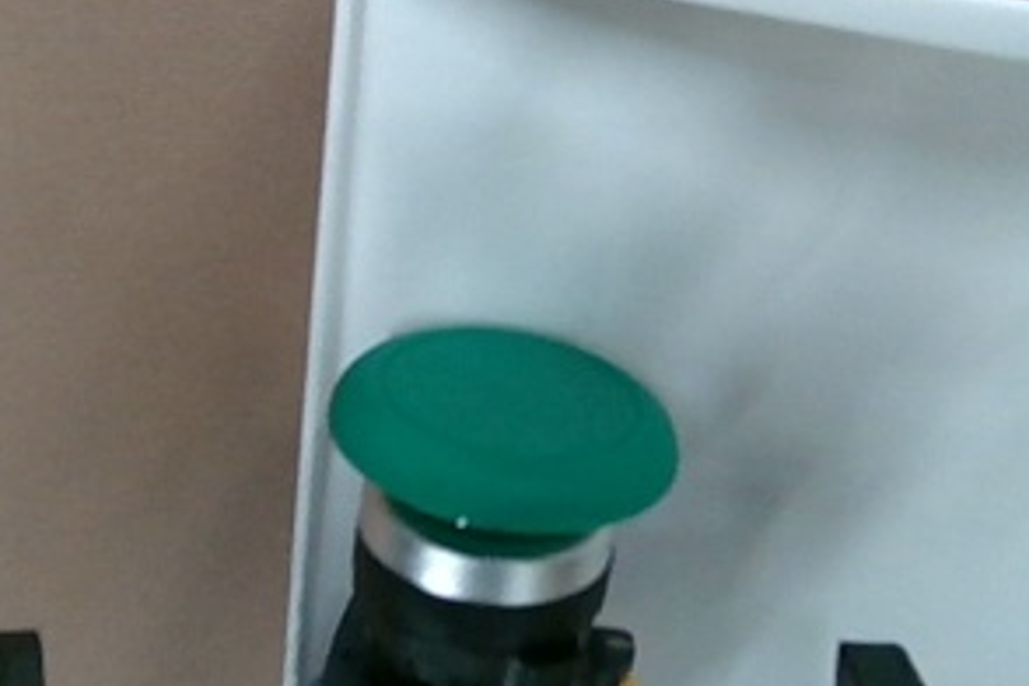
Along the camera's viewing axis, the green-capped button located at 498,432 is 15 cm out.
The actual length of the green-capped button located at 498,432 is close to 4 cm.
